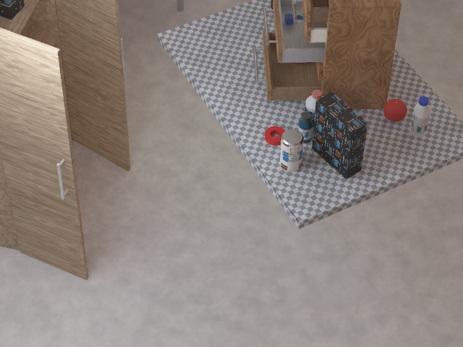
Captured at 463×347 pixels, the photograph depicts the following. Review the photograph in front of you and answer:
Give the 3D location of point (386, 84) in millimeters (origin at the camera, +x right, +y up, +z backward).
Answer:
(482, 275, -3850)

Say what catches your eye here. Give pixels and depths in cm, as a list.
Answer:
- bottle (420, 118): 378.5 cm

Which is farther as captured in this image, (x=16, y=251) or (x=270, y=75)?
(x=16, y=251)

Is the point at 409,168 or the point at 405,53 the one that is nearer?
the point at 409,168

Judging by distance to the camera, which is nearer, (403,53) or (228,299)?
(228,299)

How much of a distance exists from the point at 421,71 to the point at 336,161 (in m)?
1.436

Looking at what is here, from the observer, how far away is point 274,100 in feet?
12.866

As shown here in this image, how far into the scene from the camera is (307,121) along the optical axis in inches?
148.13

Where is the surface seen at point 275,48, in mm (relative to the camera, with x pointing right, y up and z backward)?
(144, 410, -4078)

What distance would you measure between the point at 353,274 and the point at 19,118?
1.311 meters

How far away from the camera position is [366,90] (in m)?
3.863

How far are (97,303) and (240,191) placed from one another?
70.9 cm

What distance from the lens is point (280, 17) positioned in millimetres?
3862

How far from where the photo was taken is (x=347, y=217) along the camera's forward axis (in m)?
4.516

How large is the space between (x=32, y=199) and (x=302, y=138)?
99.2 cm

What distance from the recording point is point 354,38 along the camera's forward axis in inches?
145.62

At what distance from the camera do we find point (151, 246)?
173.91 inches

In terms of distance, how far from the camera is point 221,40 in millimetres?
4134
